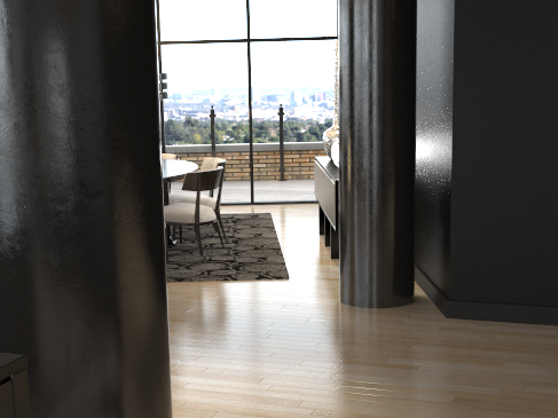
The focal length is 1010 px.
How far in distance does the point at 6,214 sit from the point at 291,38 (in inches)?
367

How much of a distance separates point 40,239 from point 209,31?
9.29 metres

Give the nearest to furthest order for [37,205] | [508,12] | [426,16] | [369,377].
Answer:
[37,205] < [369,377] < [508,12] < [426,16]

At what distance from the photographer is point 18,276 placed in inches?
141

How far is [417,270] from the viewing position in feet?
26.4

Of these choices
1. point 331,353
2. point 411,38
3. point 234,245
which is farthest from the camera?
point 234,245

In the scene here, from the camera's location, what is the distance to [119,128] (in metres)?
3.68

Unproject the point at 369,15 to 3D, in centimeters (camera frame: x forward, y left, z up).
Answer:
(702, -61, 131)

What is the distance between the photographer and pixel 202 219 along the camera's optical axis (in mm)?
9394

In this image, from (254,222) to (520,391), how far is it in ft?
20.1

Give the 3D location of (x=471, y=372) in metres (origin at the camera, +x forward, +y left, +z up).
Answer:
(5.74, -1.09, -0.93)

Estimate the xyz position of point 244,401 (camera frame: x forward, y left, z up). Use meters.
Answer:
(5.29, 0.18, -1.02)

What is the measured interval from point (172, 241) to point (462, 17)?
4.21 meters

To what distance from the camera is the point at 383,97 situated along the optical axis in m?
7.08

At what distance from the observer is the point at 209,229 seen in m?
10.9

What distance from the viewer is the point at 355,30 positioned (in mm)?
7075

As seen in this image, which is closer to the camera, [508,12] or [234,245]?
[508,12]

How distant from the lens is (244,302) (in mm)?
7529

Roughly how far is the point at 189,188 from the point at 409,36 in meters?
2.90

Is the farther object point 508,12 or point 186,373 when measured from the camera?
point 508,12

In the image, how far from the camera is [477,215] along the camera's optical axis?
22.4 feet

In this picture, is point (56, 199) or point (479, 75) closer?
point (56, 199)

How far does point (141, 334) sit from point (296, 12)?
924 centimetres
